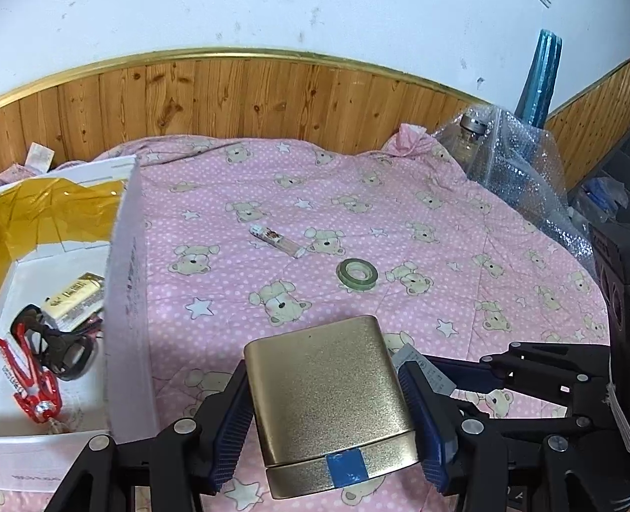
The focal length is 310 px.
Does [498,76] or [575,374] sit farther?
[498,76]

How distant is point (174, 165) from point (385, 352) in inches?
20.73

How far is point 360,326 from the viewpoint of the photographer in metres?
0.10

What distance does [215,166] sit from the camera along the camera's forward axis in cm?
51.8

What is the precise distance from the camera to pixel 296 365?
0.09 meters

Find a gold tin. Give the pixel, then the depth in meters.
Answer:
[331,399], 0.087 meters

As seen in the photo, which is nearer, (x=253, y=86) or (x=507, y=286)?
(x=507, y=286)

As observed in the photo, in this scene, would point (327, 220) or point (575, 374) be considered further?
point (327, 220)

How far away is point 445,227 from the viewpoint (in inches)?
20.24

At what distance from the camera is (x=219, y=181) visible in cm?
50.4

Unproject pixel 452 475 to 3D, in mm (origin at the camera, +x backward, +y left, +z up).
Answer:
(-57, -34, -54)

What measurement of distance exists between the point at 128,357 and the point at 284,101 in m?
0.55

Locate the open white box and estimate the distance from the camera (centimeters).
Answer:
[129, 308], 20.0 centimeters

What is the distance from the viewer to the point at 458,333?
0.33m

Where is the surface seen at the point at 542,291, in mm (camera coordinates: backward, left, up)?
(-429, -399, -52)

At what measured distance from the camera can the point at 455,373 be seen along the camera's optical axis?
0.16m

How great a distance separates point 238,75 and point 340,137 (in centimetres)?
27.3

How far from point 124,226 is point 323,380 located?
0.21m

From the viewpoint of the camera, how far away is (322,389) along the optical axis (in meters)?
0.09
